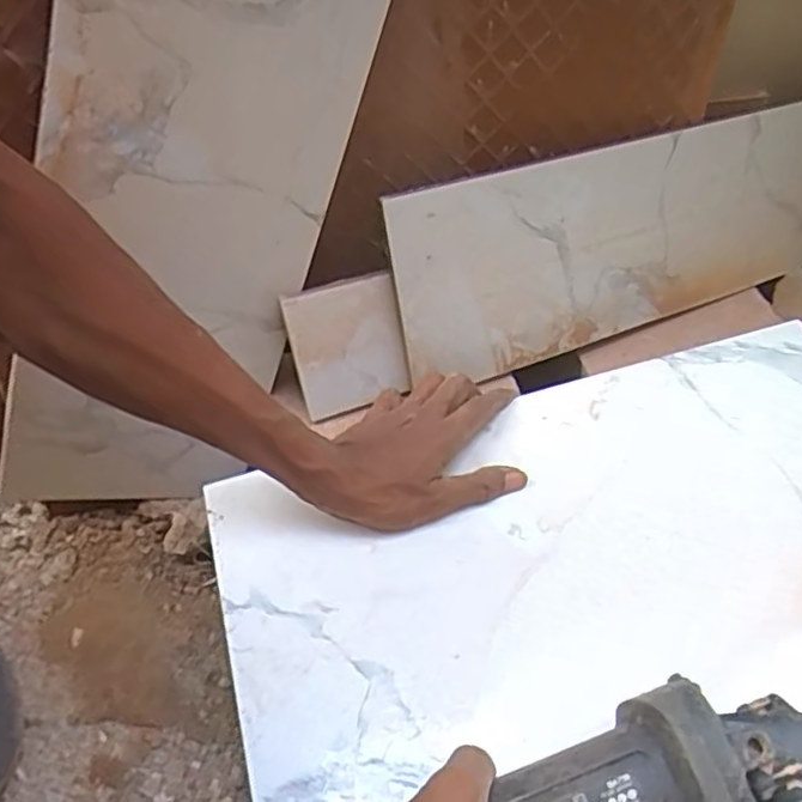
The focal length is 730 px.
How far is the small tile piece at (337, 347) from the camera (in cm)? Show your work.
Edge pixels: (331, 283), (364, 407)
True span ≈ 9.3 cm
Span in the image = √((364 − 331)² + (407 − 283)²) = 128 px
Distance from the camera = focal length × true span / span in the image = 730 × 9.3 / 128 = 53.0 cm
